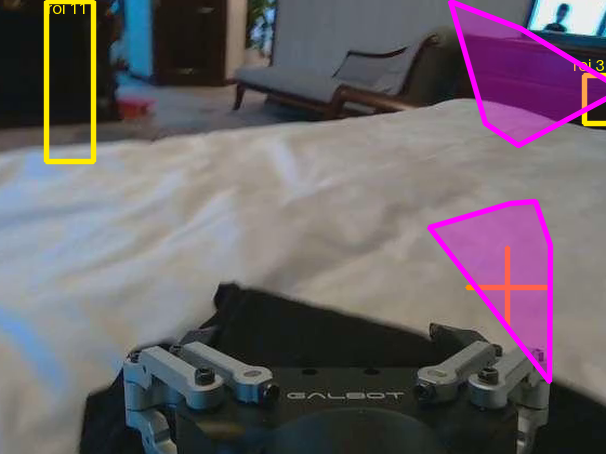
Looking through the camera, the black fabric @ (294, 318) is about 0.240 metres away.
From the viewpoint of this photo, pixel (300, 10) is 4.060 metres away.
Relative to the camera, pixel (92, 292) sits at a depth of 0.264 metres.
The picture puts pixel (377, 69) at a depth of 3.531 metres.
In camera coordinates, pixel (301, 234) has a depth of 0.358 metres.
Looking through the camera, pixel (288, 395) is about 0.123 metres away.
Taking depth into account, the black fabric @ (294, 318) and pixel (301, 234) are 0.127 metres apart.
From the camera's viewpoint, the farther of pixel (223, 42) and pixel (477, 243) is pixel (223, 42).
